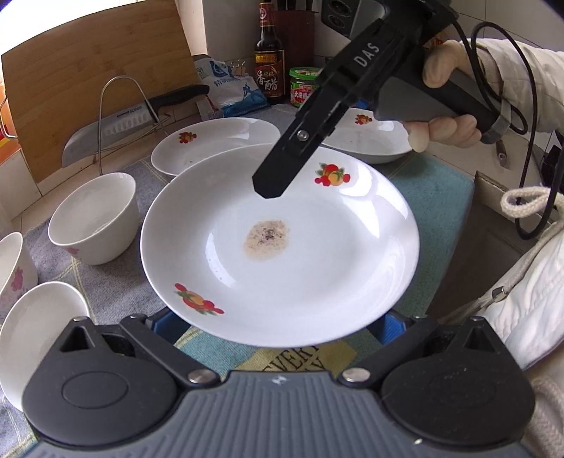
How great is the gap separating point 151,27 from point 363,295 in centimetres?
53.2

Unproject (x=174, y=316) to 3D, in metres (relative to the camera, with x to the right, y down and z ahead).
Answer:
(-0.048, 0.037, 0.111)

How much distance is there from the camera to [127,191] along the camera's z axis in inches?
9.79

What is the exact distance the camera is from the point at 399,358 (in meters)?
0.066

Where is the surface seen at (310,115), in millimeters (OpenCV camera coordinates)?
(14, -54, 109)

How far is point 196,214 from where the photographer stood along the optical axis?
182mm

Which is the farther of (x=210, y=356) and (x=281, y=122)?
(x=281, y=122)

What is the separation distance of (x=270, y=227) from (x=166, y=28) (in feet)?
1.515

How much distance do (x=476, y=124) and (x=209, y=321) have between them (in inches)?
8.80

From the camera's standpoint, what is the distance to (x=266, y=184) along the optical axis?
13.7cm

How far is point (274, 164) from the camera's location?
0.429ft

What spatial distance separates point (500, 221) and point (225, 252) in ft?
1.665

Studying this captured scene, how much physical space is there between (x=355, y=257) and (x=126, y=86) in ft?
1.431

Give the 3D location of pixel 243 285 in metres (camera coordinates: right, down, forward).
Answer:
(-0.021, 0.030, 0.155)

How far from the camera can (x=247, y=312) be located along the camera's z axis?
138mm

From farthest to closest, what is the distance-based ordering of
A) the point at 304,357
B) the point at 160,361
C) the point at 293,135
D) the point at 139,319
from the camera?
the point at 304,357
the point at 293,135
the point at 139,319
the point at 160,361

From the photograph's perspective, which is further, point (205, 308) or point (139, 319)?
point (205, 308)

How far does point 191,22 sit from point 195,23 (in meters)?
0.020

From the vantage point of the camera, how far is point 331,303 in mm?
142

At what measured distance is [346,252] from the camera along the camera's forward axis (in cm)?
16.8

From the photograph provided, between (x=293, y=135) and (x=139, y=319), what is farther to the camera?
(x=293, y=135)

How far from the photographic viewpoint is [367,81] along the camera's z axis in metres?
0.094

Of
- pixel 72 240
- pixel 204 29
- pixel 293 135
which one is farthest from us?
pixel 204 29
